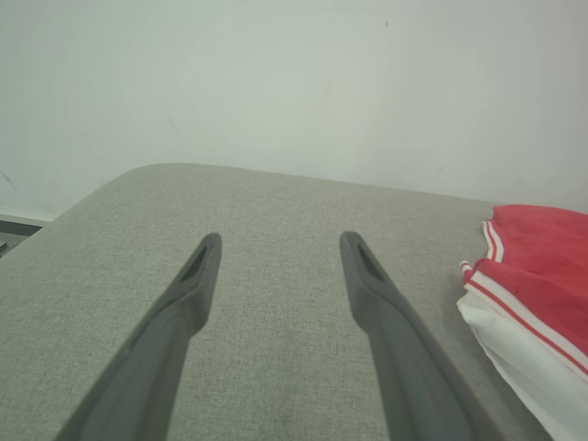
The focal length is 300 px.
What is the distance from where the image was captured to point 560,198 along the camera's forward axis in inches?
26.73

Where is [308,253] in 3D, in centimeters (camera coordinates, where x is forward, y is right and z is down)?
(30.0, 1.4, 3.3)

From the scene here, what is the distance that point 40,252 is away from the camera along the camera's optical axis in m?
0.277

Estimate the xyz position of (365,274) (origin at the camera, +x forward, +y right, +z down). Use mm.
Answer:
(88, 21, 16)

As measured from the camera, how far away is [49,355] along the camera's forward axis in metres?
0.186

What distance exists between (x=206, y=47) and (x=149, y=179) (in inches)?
12.06

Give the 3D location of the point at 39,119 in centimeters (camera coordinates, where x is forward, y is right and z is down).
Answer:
(63.3, -58.3, -23.4)

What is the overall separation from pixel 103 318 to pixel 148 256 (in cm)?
7.5

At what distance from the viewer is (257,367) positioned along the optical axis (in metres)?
0.199

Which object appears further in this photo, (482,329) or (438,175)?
(438,175)

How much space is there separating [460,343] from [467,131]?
531 millimetres

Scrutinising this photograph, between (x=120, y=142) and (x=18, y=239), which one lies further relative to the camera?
(x=18, y=239)

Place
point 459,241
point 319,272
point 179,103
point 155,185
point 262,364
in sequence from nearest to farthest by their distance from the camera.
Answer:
point 262,364 → point 319,272 → point 459,241 → point 155,185 → point 179,103

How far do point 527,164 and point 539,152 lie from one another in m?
0.031

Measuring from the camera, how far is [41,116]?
2.068 feet

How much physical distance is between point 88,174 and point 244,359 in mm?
709

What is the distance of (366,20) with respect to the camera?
0.543m

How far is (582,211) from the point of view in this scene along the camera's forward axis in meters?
0.690

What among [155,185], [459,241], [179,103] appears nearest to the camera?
[459,241]

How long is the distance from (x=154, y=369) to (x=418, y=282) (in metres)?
0.269

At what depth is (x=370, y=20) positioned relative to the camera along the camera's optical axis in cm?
54.3

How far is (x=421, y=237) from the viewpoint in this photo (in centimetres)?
35.0

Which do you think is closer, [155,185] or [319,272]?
[319,272]
